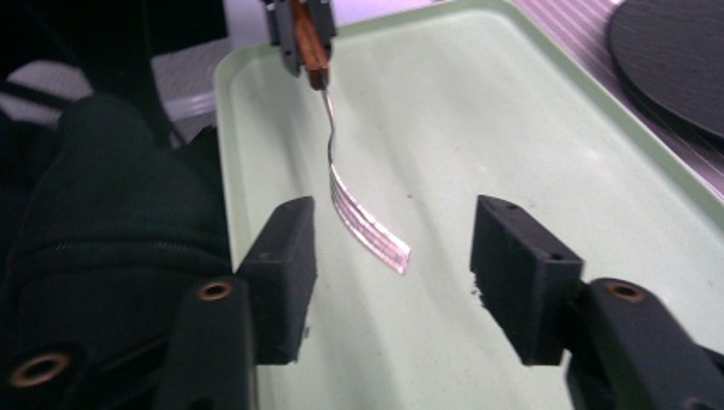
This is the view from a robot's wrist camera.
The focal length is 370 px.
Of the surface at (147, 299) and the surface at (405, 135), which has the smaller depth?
The surface at (147, 299).
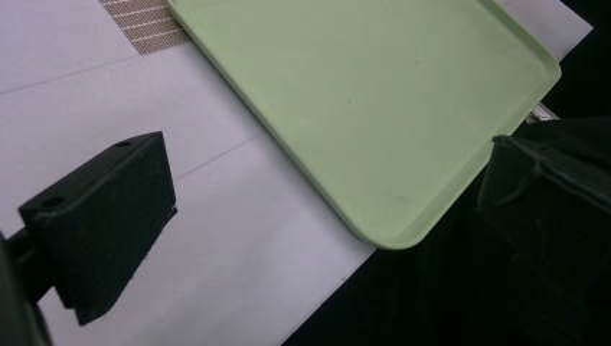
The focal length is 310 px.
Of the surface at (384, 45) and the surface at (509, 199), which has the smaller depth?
The surface at (509, 199).
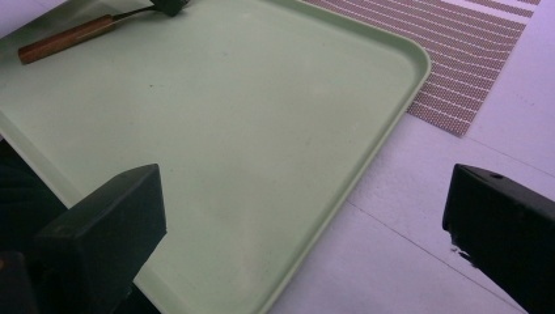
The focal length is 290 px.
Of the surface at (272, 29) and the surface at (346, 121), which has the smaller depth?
The surface at (346, 121).
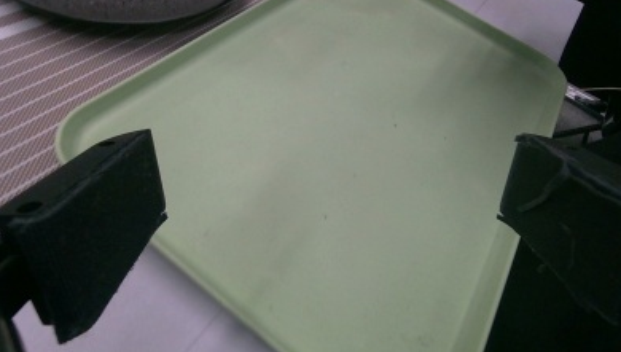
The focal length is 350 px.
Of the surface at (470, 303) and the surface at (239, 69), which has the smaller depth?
The surface at (470, 303).
